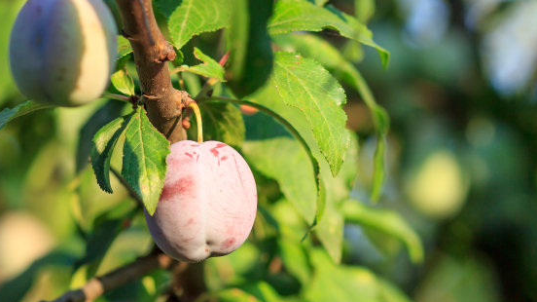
Question: Looking at the plum at (203, 202), how wide is it? Answer in millimetres. Just the number.
Answer: 37

Question: Give me the width of the fruit stem at (197, 120), please. Answer in millimetres. Just the number.
Answer: 2

Question: How distant is the sunlit leaf at (319, 21) from the plum at (203, 202)? Answer in millimetres. Just the number.
Answer: 98

